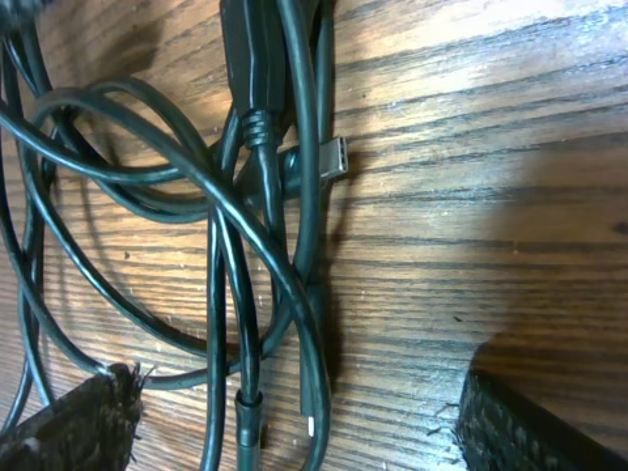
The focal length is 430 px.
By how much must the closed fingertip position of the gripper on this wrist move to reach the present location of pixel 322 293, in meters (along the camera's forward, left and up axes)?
(0.016, -0.004, 0.019)

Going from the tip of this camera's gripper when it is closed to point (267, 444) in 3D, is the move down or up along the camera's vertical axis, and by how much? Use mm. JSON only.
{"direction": "down", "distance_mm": 32}

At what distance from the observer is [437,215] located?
94mm

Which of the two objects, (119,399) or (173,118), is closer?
(119,399)

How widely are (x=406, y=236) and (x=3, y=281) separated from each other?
8.02 inches

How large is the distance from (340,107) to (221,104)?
0.121ft

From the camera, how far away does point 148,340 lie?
0.506 feet

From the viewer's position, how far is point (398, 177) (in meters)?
0.097

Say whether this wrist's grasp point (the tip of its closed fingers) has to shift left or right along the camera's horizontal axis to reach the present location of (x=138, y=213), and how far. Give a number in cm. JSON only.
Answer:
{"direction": "left", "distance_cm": 5.4}

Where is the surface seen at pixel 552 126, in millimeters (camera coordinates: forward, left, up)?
(81, -45, 21)

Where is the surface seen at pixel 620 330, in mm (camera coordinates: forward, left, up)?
(81, -59, -18)

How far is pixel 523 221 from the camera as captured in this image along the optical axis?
86mm

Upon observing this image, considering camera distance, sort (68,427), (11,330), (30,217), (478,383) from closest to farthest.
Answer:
(68,427)
(478,383)
(30,217)
(11,330)

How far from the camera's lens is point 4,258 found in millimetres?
198

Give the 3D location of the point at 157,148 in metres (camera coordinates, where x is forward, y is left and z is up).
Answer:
(0.099, 0.037, 0.020)

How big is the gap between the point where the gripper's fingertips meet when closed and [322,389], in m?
0.010

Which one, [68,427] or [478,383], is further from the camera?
[478,383]

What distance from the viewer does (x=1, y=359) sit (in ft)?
0.722

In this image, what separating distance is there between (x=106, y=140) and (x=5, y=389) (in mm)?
169

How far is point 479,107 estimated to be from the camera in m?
0.086

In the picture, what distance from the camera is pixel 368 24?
94 millimetres

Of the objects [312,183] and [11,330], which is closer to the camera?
[312,183]

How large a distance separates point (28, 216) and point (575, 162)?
188mm

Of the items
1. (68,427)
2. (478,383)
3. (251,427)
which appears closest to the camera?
(68,427)

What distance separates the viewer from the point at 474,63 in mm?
85

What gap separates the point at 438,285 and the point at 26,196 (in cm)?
16.4
